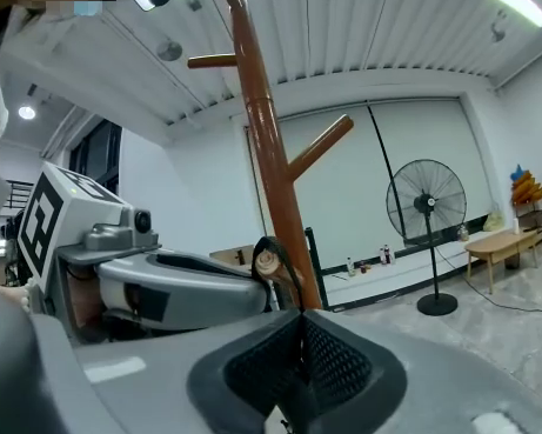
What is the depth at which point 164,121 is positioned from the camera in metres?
2.220

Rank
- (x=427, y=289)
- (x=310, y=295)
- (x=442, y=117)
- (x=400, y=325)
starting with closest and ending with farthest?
(x=310, y=295)
(x=400, y=325)
(x=427, y=289)
(x=442, y=117)

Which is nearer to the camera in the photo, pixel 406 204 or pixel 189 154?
pixel 406 204

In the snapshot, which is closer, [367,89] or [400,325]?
[400,325]

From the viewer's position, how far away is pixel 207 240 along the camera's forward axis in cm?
221.0

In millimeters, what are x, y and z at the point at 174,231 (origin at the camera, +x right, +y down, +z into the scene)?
(-1312, 180, 2335)

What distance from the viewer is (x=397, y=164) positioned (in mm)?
1821

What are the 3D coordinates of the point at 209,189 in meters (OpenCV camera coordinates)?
(-0.774, -0.341, 2.239)

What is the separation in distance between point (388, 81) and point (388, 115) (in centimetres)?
44.9

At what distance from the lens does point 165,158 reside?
2.433m

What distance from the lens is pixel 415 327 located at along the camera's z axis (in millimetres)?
1008

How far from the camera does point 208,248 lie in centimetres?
220.1

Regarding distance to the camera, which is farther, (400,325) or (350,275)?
(350,275)

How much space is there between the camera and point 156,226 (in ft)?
7.903

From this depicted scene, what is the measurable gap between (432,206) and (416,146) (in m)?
1.145

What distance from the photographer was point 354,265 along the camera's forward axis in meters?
1.881

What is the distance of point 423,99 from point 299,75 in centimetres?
181.0

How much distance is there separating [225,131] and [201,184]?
2.449ft

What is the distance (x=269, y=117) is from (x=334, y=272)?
6.766 ft

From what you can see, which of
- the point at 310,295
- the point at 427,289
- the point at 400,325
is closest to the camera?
the point at 310,295

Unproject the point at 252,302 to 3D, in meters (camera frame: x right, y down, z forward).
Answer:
(-0.012, 0.050, 0.098)

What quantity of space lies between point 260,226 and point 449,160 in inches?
105.70

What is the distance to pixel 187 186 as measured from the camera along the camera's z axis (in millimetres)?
2320
